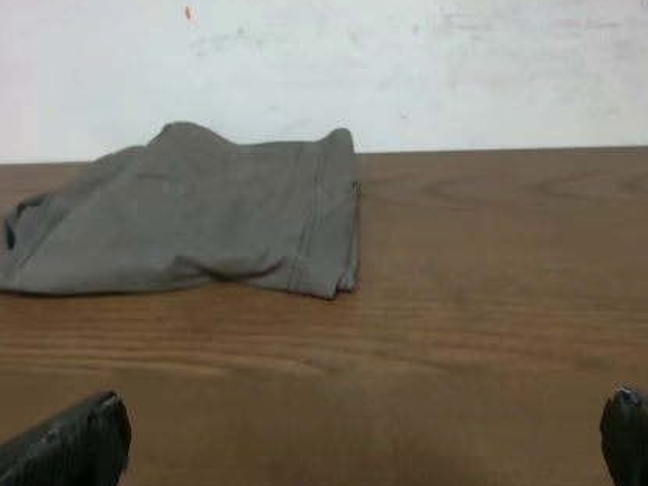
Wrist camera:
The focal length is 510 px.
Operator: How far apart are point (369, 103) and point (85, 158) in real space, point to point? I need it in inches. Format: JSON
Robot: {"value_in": 13.9}
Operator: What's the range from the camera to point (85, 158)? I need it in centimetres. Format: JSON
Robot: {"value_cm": 64.1}
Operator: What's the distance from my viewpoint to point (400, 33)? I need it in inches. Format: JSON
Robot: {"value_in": 20.8}
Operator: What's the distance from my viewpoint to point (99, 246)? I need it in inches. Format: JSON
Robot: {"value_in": 16.4}
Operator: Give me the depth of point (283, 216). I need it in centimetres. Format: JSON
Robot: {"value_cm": 43.5}
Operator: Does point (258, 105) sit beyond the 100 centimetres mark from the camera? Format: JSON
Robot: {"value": false}
